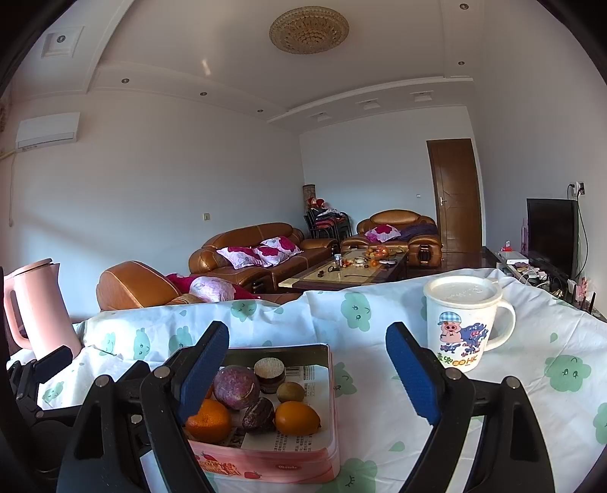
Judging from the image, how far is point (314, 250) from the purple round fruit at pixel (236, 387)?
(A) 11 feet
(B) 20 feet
A
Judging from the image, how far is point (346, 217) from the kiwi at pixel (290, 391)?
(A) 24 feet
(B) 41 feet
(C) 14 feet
C
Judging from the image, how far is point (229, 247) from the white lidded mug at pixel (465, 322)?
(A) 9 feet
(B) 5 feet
A
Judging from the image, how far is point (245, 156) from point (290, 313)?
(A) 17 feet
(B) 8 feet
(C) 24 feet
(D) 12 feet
D
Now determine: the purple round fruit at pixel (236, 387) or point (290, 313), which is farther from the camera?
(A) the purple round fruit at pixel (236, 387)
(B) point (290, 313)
B
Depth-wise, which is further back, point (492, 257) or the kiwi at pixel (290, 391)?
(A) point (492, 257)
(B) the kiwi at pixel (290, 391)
A
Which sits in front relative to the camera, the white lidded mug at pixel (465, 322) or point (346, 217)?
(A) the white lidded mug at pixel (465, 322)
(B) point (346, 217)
A
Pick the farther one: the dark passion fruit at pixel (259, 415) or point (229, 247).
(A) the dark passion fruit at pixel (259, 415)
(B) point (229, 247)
B
